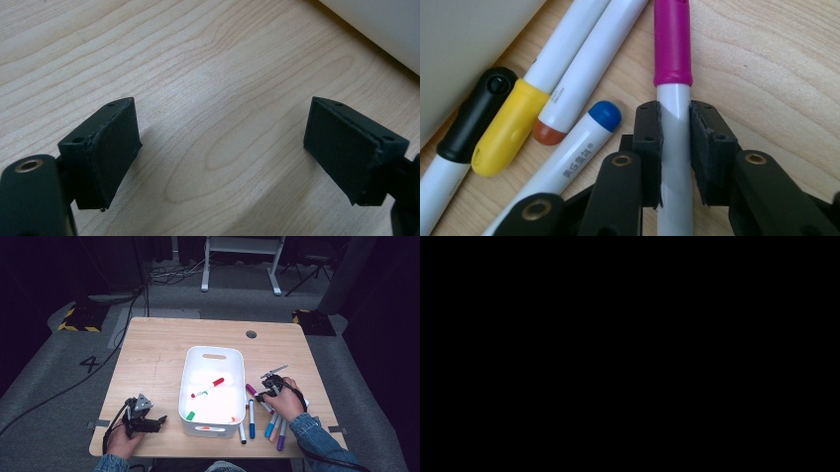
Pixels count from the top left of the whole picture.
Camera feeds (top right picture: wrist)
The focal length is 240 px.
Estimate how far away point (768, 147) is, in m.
0.106
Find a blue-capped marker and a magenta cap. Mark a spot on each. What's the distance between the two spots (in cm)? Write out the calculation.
Blue-capped marker: pixel (603, 116), depth ≈ 10.2 cm
Magenta cap: pixel (671, 38), depth ≈ 8.7 cm
Difference across the image ≈ 4.1 cm
Depth difference = 10.2 - 8.7 = 1.5 cm
Distance = √(difference across the image² + depth difference²) = √(4.1² + 1.5²) = 4.4 cm
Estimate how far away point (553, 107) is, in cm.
10.6
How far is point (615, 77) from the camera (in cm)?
11.7
